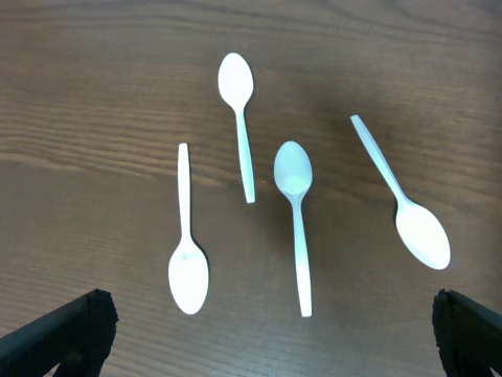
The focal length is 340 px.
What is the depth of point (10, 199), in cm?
36.1
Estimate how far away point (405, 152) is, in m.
0.34
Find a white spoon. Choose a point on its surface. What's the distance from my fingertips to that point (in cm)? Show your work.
Where the fingertips would meet: at (266, 309), depth: about 9.5 cm
White spoon: at (187, 267), depth: about 31.7 cm
Forward = object depth - fingertip depth = 31.7 - 9.5 = 22.2 cm
Right of the fingertips: about -7.6 cm
Down from the fingertips: about 4.0 cm
Total distance = sqrt(forward^2 + right^2 + down^2) = sqrt(22.2^2 + (-7.6)^2 + 4.0^2) = 23.8 cm
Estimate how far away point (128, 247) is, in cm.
33.1
